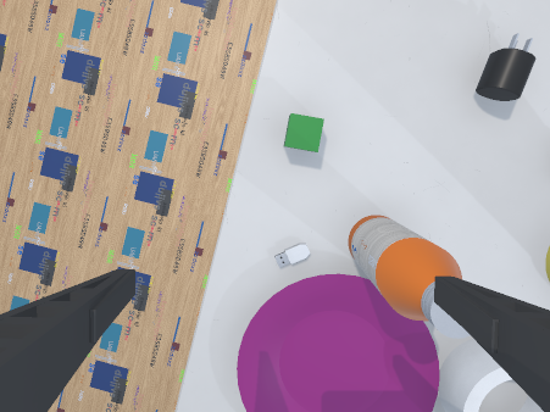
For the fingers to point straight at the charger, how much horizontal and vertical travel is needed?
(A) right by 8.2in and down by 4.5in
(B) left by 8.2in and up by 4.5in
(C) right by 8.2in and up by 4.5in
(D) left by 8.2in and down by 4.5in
(C) right by 8.2in and up by 4.5in
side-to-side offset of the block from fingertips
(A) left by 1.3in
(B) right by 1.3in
(B) right by 1.3in
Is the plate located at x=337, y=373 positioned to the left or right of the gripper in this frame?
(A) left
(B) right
(B) right
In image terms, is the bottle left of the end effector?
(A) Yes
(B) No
(B) No
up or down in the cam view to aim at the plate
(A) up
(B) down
(B) down
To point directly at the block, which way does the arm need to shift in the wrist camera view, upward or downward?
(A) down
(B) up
(B) up
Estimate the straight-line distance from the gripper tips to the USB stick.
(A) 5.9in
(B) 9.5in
(B) 9.5in
